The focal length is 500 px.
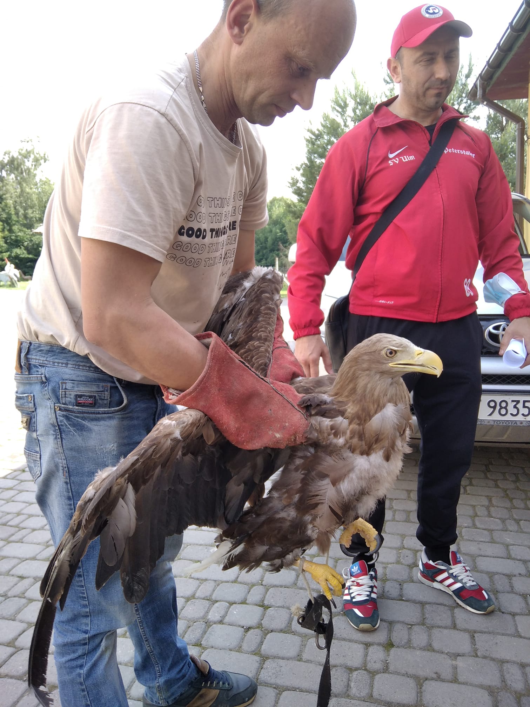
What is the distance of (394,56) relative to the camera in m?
3.03

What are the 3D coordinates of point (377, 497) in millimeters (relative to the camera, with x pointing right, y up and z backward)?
(529, -678, -2367)

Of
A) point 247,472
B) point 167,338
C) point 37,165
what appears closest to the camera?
point 167,338

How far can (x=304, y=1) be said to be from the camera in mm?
1467

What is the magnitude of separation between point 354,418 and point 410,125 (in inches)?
70.9

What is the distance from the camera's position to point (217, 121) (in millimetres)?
1786

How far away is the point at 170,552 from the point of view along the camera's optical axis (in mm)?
2205

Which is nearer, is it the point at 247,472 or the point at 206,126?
the point at 206,126

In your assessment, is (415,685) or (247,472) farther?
(415,685)

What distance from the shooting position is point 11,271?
3616cm

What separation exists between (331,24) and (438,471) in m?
2.53

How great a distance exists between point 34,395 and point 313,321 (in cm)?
168

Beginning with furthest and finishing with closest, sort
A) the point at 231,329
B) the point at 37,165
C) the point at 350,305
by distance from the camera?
the point at 37,165, the point at 350,305, the point at 231,329

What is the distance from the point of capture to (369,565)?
11.1 feet

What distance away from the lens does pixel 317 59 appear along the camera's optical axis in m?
1.56

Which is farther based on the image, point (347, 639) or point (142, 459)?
point (347, 639)

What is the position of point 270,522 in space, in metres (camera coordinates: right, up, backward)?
(0.03, -0.74, -2.21)

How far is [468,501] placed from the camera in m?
4.70

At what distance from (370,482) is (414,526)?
2.31 m

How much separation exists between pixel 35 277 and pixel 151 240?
0.82 metres

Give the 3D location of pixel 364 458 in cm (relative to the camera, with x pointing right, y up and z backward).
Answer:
(46, -48, -231)

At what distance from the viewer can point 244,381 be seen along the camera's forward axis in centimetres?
174

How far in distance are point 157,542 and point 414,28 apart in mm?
2986
